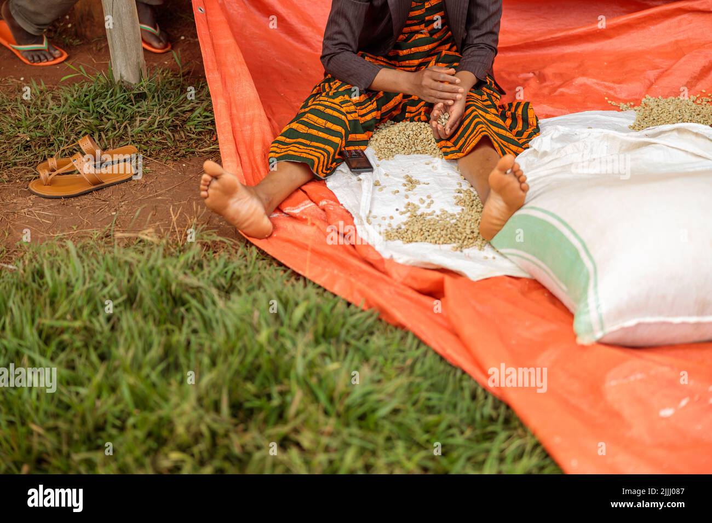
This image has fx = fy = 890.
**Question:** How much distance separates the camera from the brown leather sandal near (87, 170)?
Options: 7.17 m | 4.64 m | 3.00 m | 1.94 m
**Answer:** 1.94 m

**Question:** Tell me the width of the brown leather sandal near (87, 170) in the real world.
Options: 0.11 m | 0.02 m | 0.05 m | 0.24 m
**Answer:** 0.11 m

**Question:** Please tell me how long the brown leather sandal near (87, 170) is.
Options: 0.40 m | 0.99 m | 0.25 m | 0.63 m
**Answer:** 0.25 m

